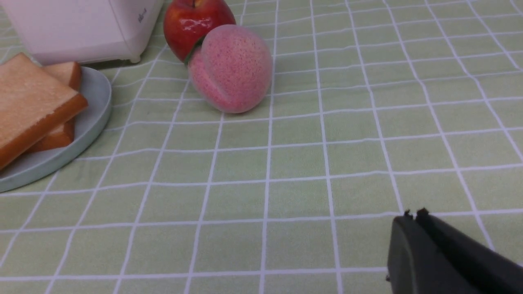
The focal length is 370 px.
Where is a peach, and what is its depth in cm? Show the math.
Position in the image: (229, 66)
Endpoints: (207, 101), (258, 36)
Size in pixels = √((258 − 207)² + (101 − 36)²) = 83 px
Actual size ≈ 7.6 cm
Depth = focal length × actual size ÷ size in pixels = 370 × 7.6 ÷ 83 = 33.9 cm
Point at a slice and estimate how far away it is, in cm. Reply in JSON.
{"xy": [41, 102], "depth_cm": 35.6}
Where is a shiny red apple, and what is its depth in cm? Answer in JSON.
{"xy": [193, 15], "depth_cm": 38.9}
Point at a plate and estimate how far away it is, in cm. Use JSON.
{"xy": [37, 164], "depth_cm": 32.5}
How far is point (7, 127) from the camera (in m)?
0.340
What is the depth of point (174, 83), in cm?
41.9
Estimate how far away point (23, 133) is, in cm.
33.5
